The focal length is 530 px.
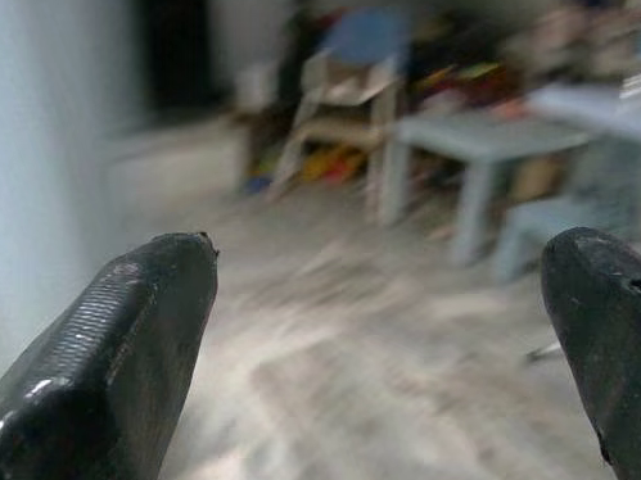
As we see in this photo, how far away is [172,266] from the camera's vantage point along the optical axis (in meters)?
0.080

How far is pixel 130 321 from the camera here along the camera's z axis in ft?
0.219

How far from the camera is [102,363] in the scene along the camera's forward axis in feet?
0.201

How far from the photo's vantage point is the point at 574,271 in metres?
0.087

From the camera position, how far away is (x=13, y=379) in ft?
0.198

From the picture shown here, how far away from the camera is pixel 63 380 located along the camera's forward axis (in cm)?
5.9

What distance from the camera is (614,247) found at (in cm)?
8.5

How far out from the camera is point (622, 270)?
7.7 centimetres

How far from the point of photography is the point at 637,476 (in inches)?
2.71
